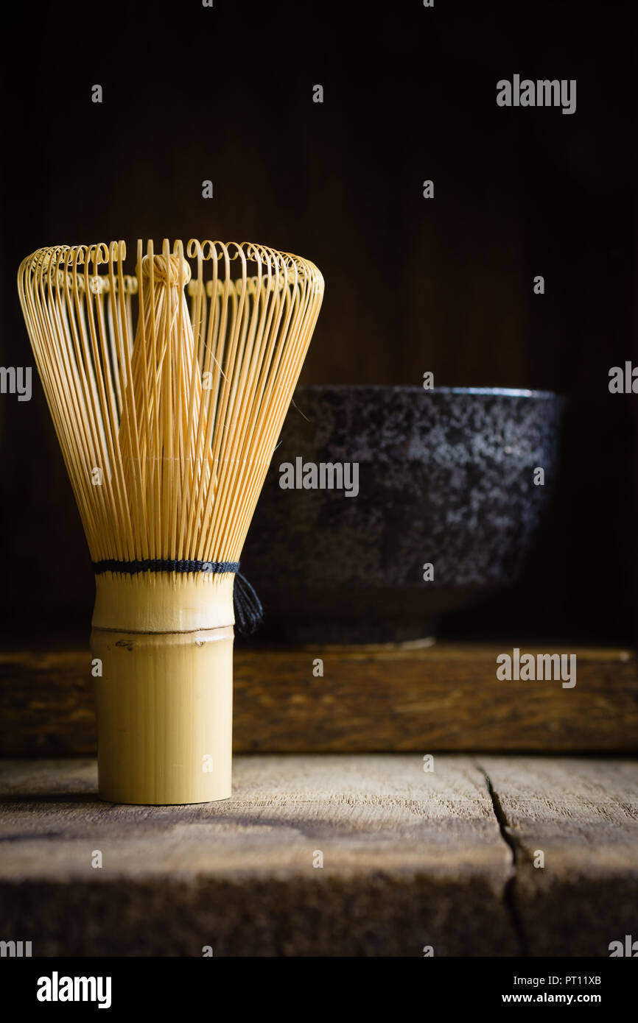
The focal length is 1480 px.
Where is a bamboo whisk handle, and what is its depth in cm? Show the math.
Location: (163, 687)
Opposite edges: (163, 573), (165, 802)
Size in the image = √((165 − 163)² + (802 − 573)²) = 229 px
Real size ≈ 4.7 cm
Depth = focal length × real size / size in the image = 1480 × 4.7 / 229 = 30.4 cm
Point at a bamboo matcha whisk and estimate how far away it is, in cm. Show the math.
Location: (166, 478)
Opposite edges: (162, 801), (166, 241)
Size in the image = √((166 − 162)² + (801 − 241)²) = 560 px
Real size ≈ 11.6 cm
Depth = focal length × real size / size in the image = 1480 × 11.6 / 560 = 30.7 cm
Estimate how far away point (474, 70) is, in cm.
43.5
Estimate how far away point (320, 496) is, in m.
0.35
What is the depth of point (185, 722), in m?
0.30
